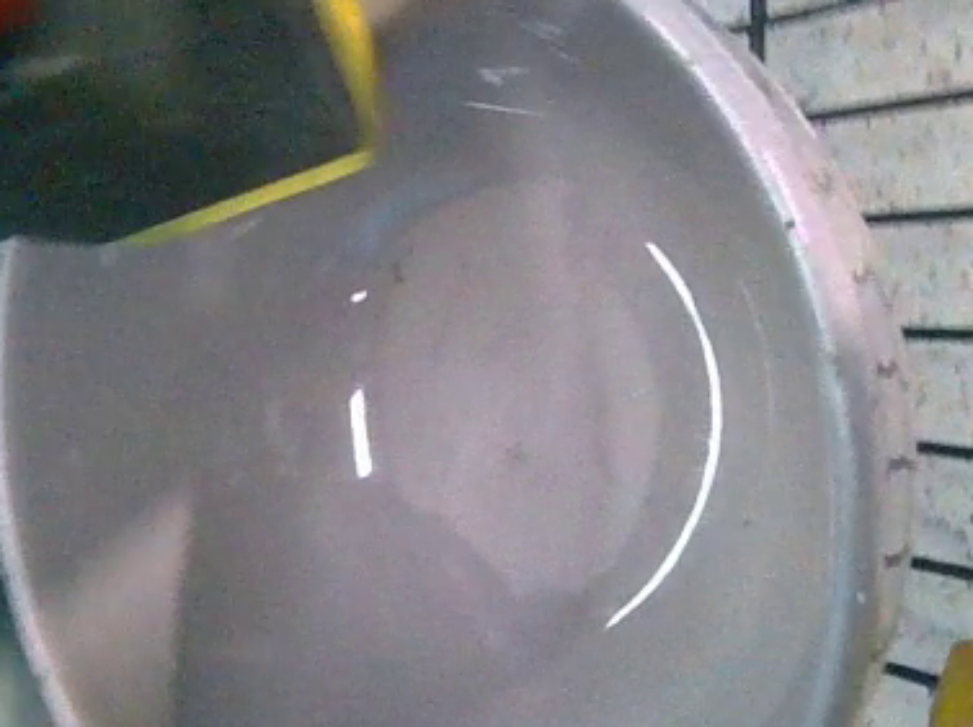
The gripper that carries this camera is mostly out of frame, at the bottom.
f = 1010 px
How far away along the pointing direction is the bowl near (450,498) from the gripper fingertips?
Around 5.4 cm to go.

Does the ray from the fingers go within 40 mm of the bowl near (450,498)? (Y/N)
Y

